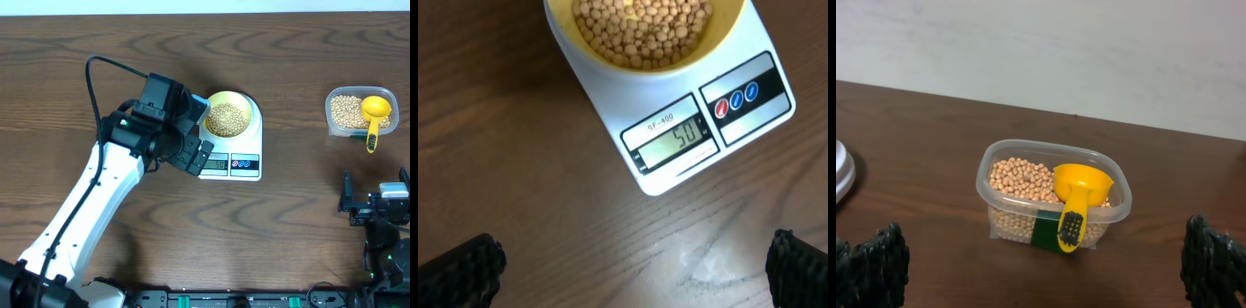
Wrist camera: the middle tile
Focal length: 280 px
Left or right: which way must the jaws travel to line up with the display at x=679, y=137? -> Pretty sure it's right.
Measured only along the gripper's pointing direction, how far away from the fingertips is the display at x=679, y=137? -> Looks like 5.6 in.
